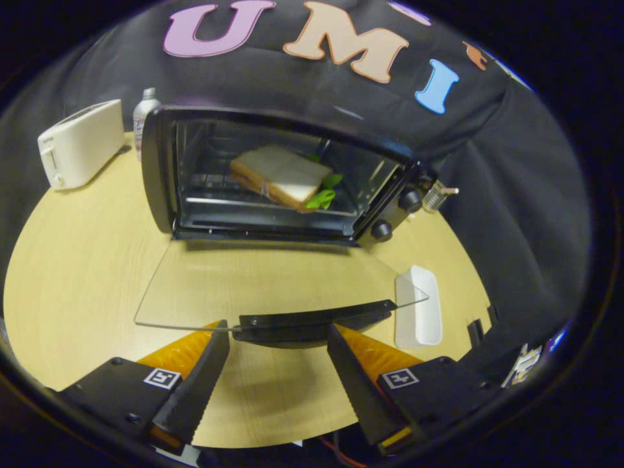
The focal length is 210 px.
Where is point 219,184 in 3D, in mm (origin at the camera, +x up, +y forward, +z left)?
(81, 270, 127)

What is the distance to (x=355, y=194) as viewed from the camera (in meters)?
0.310

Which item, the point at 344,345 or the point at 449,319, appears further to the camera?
the point at 449,319

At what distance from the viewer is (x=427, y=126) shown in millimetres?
631

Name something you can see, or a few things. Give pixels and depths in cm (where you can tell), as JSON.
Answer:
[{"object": "small bottle", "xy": [142, 112], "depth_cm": 23.1}, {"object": "black toaster oven", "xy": [280, 175], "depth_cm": 24.4}, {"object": "round wooden table", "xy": [85, 273]}, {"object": "white pop-up toaster", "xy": [82, 143]}, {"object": "white rectangular dish", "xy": [418, 305], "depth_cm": 26.5}]

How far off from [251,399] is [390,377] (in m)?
0.167

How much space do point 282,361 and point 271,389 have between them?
39 mm

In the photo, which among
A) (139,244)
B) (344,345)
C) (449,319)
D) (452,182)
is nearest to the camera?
(344,345)

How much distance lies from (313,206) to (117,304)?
0.266 m

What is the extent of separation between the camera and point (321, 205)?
0.814ft

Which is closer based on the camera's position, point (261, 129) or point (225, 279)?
point (261, 129)

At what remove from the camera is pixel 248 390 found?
0.483ft

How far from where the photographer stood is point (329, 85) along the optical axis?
47.2 cm

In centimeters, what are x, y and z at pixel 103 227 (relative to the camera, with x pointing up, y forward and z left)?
(1.6, 19.9, 30.3)

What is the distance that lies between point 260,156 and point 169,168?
13.2 centimetres

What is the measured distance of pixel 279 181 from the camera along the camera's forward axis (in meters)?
0.234

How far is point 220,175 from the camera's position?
0.937 feet

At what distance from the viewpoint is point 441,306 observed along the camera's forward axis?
13.21 inches
